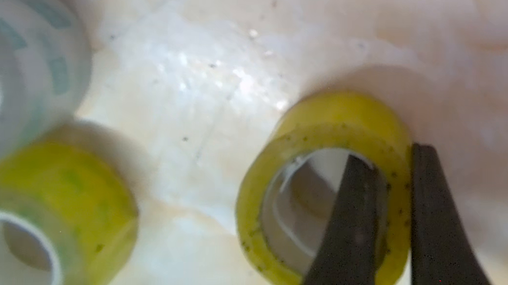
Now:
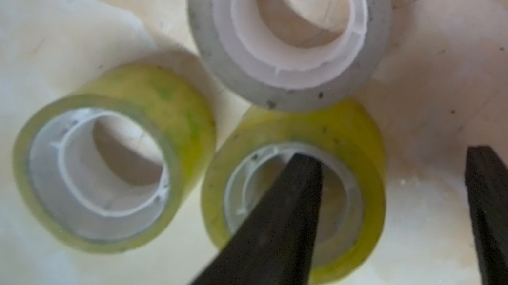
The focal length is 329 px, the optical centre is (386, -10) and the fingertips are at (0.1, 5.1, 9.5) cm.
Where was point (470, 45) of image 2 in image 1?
[180, 69]
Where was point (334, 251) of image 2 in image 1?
out of view
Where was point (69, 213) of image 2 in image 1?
out of view
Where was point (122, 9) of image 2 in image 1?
out of view
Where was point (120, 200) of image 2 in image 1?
out of view
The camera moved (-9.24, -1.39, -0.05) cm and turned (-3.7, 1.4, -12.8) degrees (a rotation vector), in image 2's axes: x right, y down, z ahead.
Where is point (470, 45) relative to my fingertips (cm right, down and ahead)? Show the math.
In image 1: (180, 69)
Lens distortion: small
Without the rotation = (180, 69) rotated by (3.7, -1.4, 12.8) degrees = (160, 0)
Shift in x = 160 - 470 = -310 px
Pixels from centre = 160 - 386 = -226 px
Depth = (focal length * move right - pixels from centre * move ahead) / shift = (329 * (-9.24) - (-226) * (-0.05)) / (-310) = (-3039.96 - 11.3) / (-310) = -3051.26 / (-310) = 9.8 cm
Right of the camera = (x - centre x) * depth / focal length = (470 - 386) * 9.8 / 329 = 2.5 cm
Down from the camera = (y - centre y) * depth / focal length = (45 - (-10)) * 9.8 / 329 = 1.6 cm
Offset = (right, down, depth) - fingertips = (2.5, 1.6, 9.8) - (0.1, 5.1, 9.5) = (2.4, -3.5, 0.3) cm
Between the fingers? no
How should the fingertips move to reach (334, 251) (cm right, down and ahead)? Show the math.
In image 1: out of view, so can't triangulate
Estimated depth ≈ 8.5 cm
Right of the camera ≈ -1.4 cm
Down from the camera ≈ 6.3 cm
Offset = (right, down, depth) - fingertips = (-1.4, 6.3, 8.5) - (0.1, 5.1, 9.5) = (-1.5, 1.2, -1.0) cm
Between the fingers? yes
